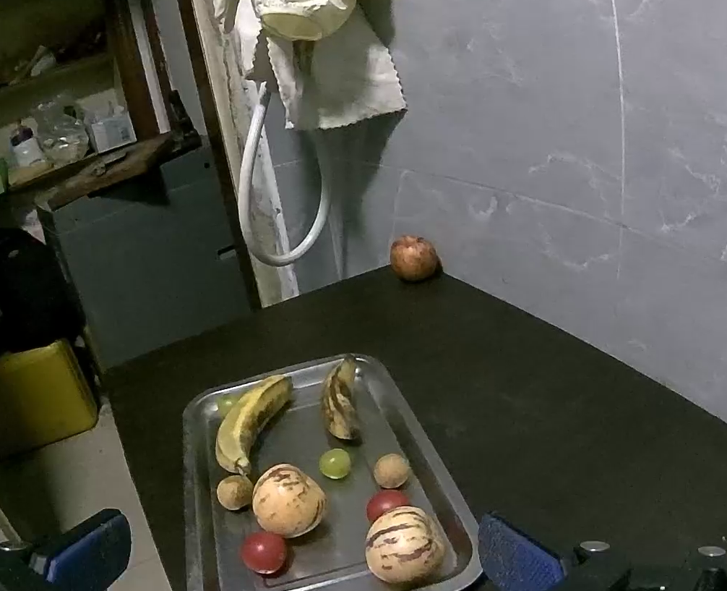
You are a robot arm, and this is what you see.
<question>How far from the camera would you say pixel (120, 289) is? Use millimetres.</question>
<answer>The depth is 1225 millimetres.</answer>
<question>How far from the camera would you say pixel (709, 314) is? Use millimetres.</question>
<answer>The depth is 428 millimetres.</answer>
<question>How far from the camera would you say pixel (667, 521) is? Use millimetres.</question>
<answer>The depth is 341 millimetres.</answer>
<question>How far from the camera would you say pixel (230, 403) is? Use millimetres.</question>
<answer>The depth is 512 millimetres.</answer>
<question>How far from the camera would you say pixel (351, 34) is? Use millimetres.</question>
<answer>The depth is 697 millimetres.</answer>
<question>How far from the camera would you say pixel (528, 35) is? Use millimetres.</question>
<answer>The depth is 500 millimetres.</answer>
